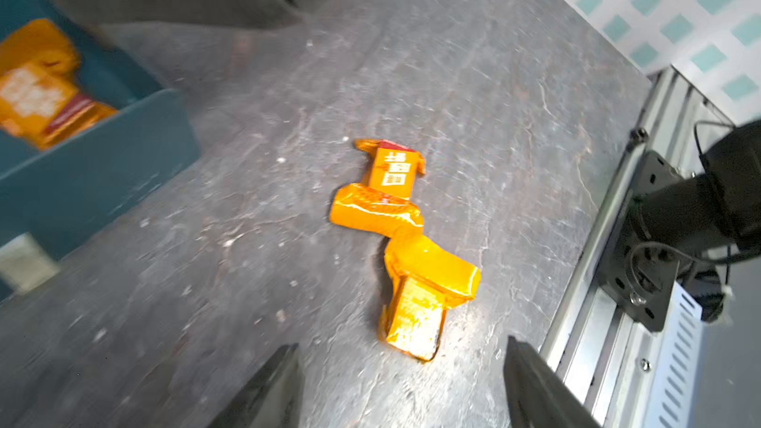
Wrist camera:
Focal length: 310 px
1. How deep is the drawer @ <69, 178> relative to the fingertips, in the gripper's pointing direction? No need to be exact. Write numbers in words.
Three inches
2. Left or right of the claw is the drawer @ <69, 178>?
Left
